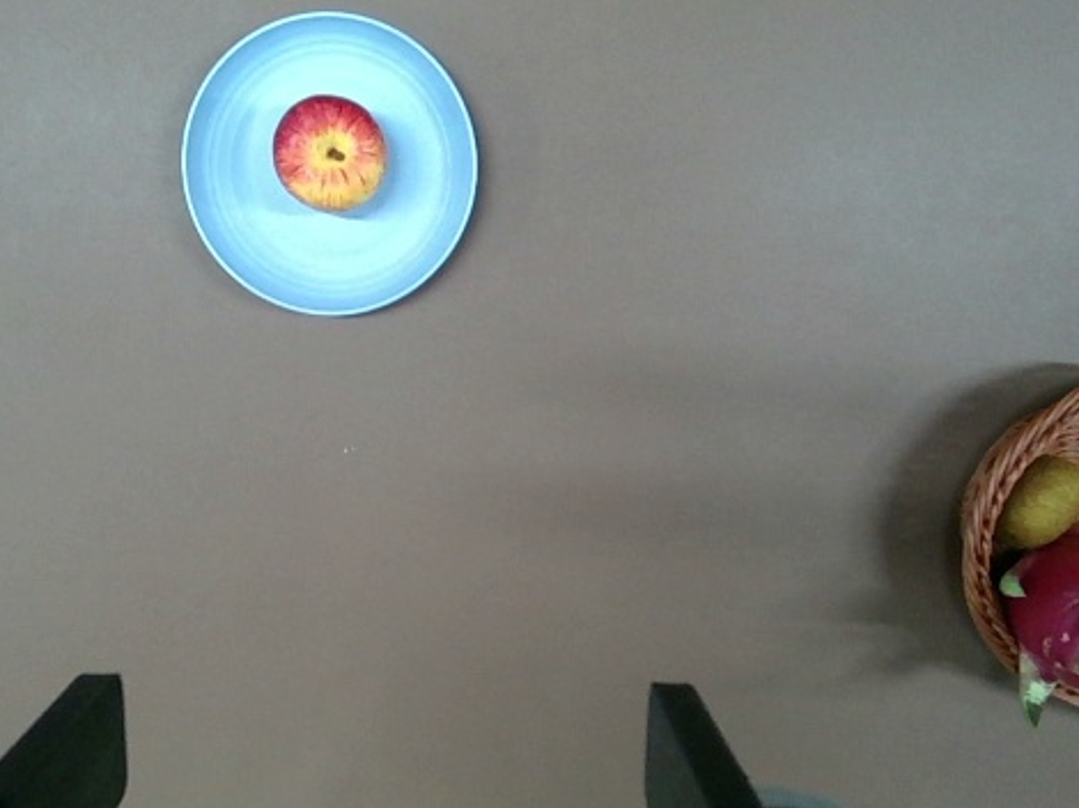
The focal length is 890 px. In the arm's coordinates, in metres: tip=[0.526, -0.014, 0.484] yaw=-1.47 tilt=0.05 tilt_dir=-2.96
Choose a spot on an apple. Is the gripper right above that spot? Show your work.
Apple: pixel (327, 141)
Going straight down, the gripper lands at: (427, 393)
Error right in the image ≈ -0.058 m
Error up in the image ≈ 0.168 m
Image right, in the arm's axes = (cos(yaw), sin(yaw)) = (cos(-1.47), sin(-1.47)) = (0.101, -0.995)
Image up, in the arm's axes = (-sin(yaw), cos(yaw)) = (0.995, 0.101)
Move = error right × image right + error up × image up = -0.058 × (0.101, -0.995) + 0.168 × (0.995, 0.101) = (0.161, 0.075) m
Target = tip + move = (0.526, -0.014) + (0.161, 0.075) = (0.687, 0.061) m
Distance to move = √(0.161² + 0.075²) = 0.178 m
Lined up (within 0.02 m)? 0.178 ≥ 0.02, so no
